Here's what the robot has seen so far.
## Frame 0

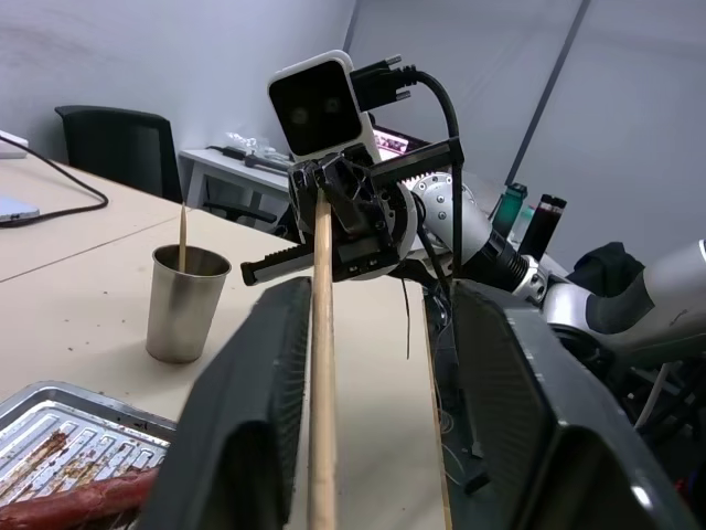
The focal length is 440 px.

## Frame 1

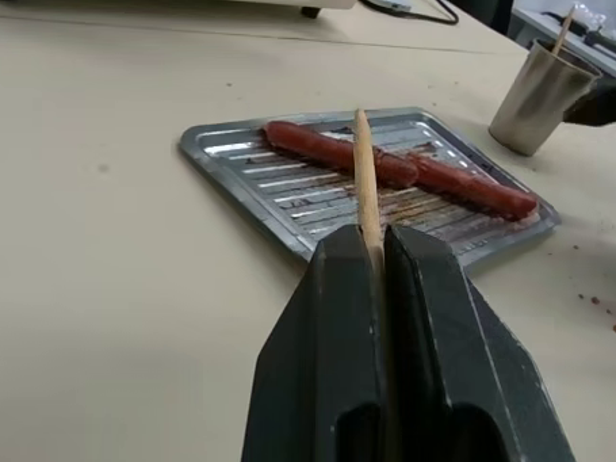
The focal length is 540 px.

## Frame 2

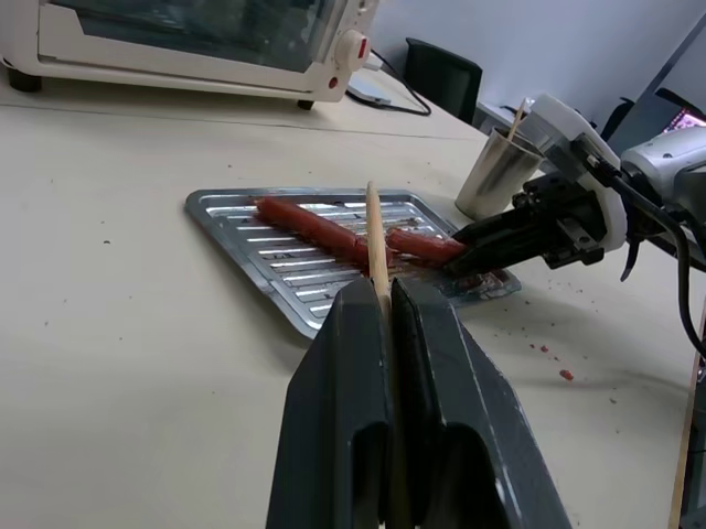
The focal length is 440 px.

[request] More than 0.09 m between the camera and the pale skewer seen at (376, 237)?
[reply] yep
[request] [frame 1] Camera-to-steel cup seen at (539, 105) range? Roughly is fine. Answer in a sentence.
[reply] The camera's distance to the steel cup seen at (539, 105) comes out to 0.43 m.
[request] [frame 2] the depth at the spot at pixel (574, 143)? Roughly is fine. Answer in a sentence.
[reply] The camera is separated from the spot at pixel (574, 143) by 0.26 m.
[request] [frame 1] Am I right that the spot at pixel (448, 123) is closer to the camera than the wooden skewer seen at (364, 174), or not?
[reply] nope
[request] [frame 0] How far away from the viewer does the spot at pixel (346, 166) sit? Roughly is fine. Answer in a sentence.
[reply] Judging by eye, the spot at pixel (346, 166) is 0.19 m from the camera.
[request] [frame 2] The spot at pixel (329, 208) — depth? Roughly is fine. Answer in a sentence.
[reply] Judging by eye, the spot at pixel (329, 208) is 0.32 m from the camera.
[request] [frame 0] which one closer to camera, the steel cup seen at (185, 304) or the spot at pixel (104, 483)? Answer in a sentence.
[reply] Depth-wise, of the steel cup seen at (185, 304) and the spot at pixel (104, 483), the nearer is the spot at pixel (104, 483).
